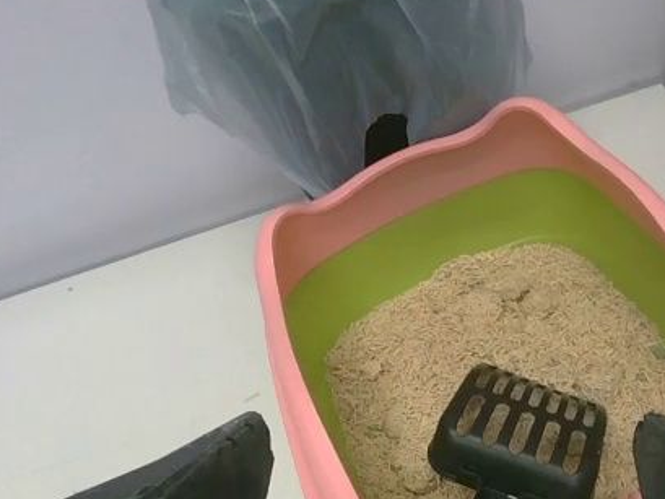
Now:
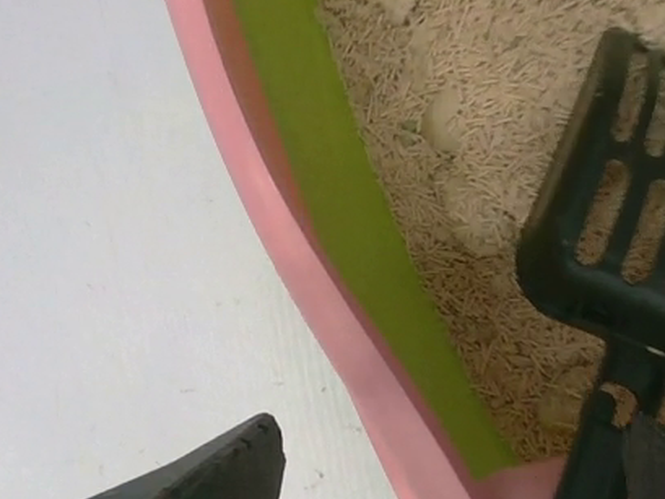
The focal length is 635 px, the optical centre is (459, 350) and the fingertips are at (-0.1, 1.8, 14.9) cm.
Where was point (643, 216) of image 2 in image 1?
[492, 416]
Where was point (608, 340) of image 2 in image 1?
[480, 491]
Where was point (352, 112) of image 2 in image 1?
[341, 424]
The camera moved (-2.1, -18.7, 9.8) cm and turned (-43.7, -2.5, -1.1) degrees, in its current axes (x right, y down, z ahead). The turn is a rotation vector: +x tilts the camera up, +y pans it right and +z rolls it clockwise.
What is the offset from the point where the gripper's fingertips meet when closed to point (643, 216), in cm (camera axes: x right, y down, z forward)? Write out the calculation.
Match in image 1: (492, 416)
Lens distortion: small
Without the rotation = (492, 416) rotated by (43.7, 2.5, 1.1) degrees = (538, -142)
Shift in y = -142 - 216 = -358 px
Pixels from centre = -142 - 350 = -492 px
Depth = (focal length * move down - pixels from centre * move ahead) / shift = (635 * (-18.7) - (-492) * 9.8) / (-358) = (-11874.5 - (-4821.6)) / (-358) = -7052.9 / (-358) = 19.7 cm
Right of the camera = (x - centre x) * depth / focal length = (643 - 459) * 19.7 / 635 = 5.7 cm
Down from the camera = (y - centre y) * depth / focal length = (216 - 350) * 19.7 / 635 = -4.2 cm
Offset = (right, down, depth) - fingertips = (5.7, -4.2, 19.7) - (-0.1, 1.8, 14.9) = (5.8, -6.0, 4.8) cm
Would closing now pinch that exact spot? no
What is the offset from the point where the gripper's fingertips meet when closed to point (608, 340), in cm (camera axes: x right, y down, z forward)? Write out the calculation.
Match in image 1: (480, 491)
Lens distortion: small
Without the rotation = (480, 491) rotated by (43.7, 2.5, 1.1) degrees = (516, -34)
Shift in y = -34 - 340 = -374 px
Pixels from centre = -34 - 350 = -384 px
Depth = (focal length * move down - pixels from centre * move ahead) / shift = (635 * (-18.7) - (-384) * 9.8) / (-374) = (-11874.5 - (-3763.2)) / (-374) = -8111.3 / (-374) = 21.7 cm
Right of the camera = (x - centre x) * depth / focal length = (608 - 459) * 21.7 / 635 = 5.1 cm
Down from the camera = (y - centre y) * depth / focal length = (340 - 350) * 21.7 / 635 = -0.3 cm
Offset = (right, down, depth) - fingertips = (5.1, -0.3, 21.7) - (-0.1, 1.8, 14.9) = (5.2, -2.1, 6.8) cm
Would closing now pinch that exact spot? no
